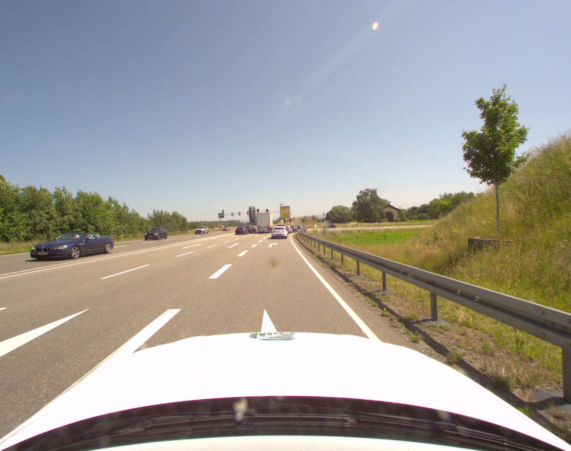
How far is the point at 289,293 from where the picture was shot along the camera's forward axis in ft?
21.1

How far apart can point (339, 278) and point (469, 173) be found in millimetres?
6439

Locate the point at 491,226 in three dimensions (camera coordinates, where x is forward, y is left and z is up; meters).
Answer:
(11.05, -7.68, -0.04)

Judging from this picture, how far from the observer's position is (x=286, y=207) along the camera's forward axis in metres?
74.8

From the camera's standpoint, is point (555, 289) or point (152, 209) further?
point (152, 209)

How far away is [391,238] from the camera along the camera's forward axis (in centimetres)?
5253

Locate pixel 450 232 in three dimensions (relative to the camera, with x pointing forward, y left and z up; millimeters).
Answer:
(13984, -7836, -330)

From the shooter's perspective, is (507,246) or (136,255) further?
(136,255)

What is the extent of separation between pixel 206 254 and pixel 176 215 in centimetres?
4748

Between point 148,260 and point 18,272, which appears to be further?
point 148,260

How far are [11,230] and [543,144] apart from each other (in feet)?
110

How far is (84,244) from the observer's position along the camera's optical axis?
1408 cm

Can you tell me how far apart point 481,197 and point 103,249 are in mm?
22212

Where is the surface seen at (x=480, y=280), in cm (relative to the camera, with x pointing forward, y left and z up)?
(600, -397, -111)

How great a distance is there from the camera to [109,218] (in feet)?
107

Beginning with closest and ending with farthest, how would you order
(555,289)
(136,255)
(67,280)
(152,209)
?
(555,289)
(67,280)
(136,255)
(152,209)

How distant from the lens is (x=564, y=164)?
31.5 ft

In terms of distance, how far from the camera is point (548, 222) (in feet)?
27.9

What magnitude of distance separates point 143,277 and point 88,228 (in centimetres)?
2640

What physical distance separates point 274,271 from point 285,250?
746cm

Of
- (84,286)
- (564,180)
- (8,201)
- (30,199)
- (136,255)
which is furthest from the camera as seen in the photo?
(30,199)

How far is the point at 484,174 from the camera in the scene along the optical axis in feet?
33.2

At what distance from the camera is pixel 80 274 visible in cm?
880
